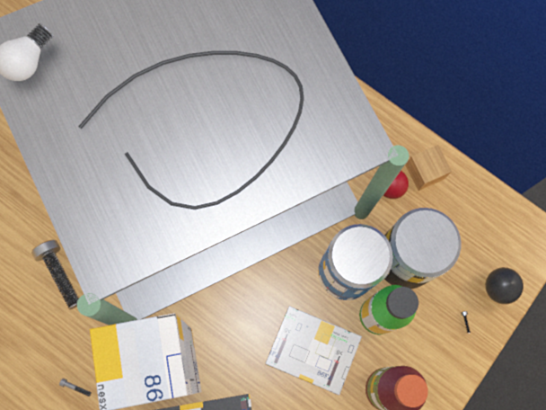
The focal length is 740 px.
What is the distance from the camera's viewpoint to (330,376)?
0.805 metres

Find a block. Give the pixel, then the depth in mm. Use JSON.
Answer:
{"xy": [428, 167], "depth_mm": 855}

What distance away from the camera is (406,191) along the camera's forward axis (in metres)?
0.862

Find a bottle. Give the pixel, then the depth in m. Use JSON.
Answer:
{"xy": [397, 390], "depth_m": 0.696}

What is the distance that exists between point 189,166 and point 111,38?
141mm

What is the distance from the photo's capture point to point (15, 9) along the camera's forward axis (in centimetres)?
92.3

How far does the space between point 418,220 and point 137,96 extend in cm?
31.1

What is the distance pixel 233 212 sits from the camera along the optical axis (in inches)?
25.19

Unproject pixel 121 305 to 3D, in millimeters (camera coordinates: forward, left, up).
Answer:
(835, 170, -113)

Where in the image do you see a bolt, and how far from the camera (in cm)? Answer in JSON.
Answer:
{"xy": [74, 387], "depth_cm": 81.3}

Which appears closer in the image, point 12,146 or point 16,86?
point 16,86

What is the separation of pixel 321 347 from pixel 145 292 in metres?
0.209

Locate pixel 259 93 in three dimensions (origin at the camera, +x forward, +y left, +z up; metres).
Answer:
(0.666, 0.012, 0.101)

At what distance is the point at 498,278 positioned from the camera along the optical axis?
32.45 inches

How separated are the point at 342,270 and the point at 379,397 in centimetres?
13.6

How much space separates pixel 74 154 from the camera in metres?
0.648

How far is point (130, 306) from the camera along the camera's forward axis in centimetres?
83.6

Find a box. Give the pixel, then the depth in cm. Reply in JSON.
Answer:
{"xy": [144, 361], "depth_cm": 63.6}

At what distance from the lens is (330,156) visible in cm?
65.4
